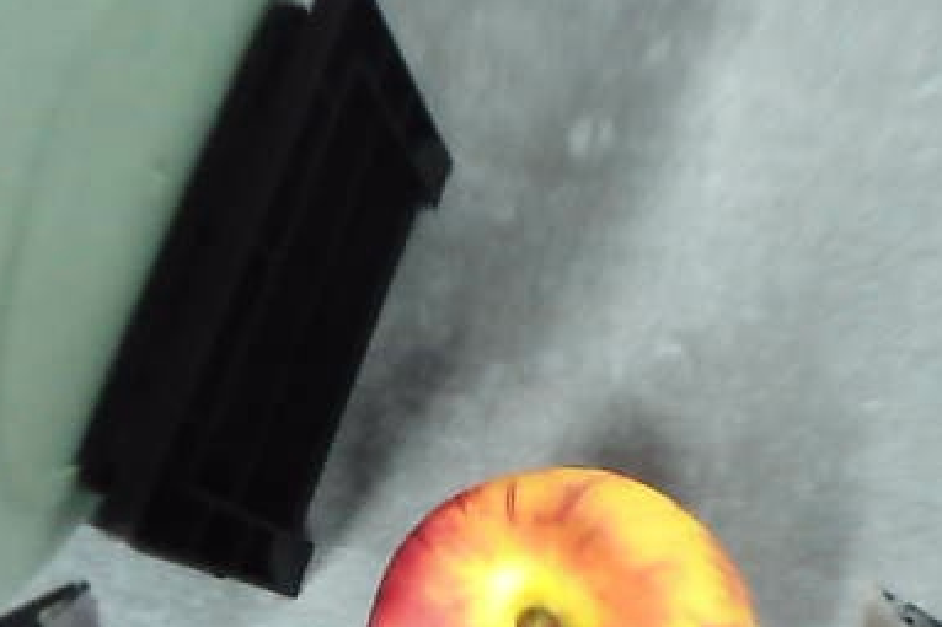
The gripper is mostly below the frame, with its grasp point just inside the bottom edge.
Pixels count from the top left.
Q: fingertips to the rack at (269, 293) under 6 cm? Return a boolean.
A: false
